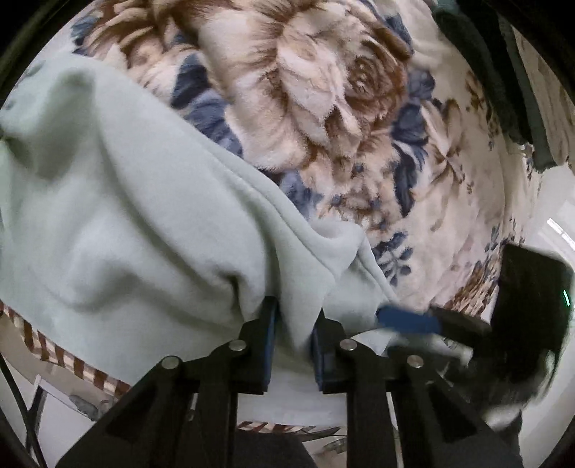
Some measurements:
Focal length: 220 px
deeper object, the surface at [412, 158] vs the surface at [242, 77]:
The surface at [412, 158].
